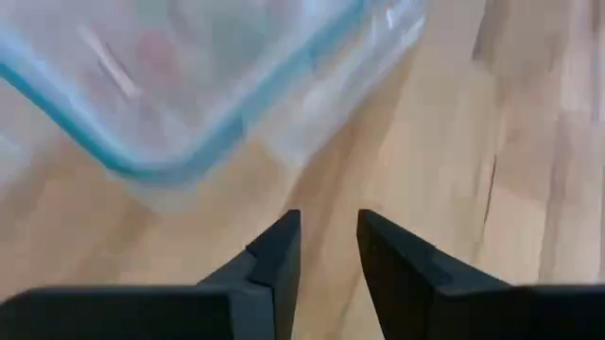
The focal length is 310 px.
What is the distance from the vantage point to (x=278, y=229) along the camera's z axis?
0.087 meters

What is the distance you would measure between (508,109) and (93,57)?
344mm

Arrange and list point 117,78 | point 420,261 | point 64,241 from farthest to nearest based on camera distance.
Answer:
point 117,78, point 64,241, point 420,261

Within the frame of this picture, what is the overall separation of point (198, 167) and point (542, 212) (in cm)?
26.4

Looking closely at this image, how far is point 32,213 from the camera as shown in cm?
17.7

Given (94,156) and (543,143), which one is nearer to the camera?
(94,156)

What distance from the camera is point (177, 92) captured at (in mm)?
223

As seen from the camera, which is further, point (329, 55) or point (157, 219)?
point (329, 55)

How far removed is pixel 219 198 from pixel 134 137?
7.2cm

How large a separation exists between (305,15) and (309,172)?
15.0 cm

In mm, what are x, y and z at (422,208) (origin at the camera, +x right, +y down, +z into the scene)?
(86, 27, 223)

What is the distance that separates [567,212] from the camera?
24.4 cm

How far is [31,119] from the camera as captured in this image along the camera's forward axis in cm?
19.7

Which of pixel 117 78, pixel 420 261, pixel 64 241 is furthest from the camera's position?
pixel 117 78

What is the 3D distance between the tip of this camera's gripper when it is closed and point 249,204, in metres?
0.104

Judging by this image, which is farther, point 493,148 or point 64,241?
point 493,148

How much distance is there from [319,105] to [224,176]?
92 mm

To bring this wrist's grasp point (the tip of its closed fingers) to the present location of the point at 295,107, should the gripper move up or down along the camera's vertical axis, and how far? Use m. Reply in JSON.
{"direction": "up", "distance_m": 0.069}

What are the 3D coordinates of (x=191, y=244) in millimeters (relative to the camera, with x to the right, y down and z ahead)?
(-70, 44, 187)

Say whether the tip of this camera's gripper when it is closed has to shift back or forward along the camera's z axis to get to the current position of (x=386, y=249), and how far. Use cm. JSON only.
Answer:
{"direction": "back", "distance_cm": 3.0}

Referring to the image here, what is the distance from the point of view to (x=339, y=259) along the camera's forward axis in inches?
7.86

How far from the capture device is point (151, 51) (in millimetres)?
231

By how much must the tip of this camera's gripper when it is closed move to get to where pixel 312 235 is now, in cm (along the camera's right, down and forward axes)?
(-0.5, 2.3, 9.2)

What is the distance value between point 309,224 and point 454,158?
13.2cm

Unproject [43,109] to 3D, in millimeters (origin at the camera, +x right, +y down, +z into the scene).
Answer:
(-173, -42, 201)

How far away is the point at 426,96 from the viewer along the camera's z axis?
263 mm

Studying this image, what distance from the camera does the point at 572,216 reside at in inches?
9.58
